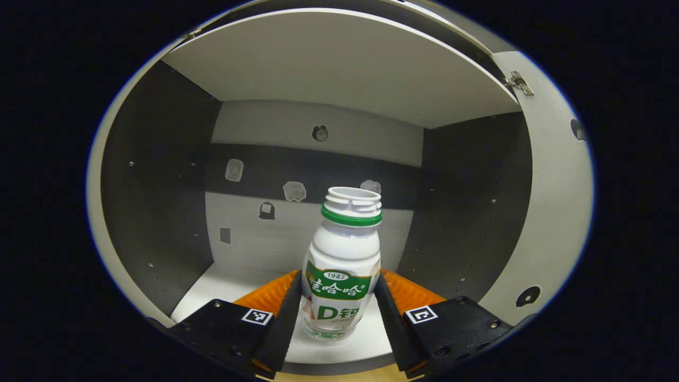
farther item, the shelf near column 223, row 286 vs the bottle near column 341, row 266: The shelf
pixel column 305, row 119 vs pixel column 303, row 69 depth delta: 137 millimeters
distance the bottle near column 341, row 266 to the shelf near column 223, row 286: 345 millimeters
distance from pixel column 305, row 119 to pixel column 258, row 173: 159 millimeters
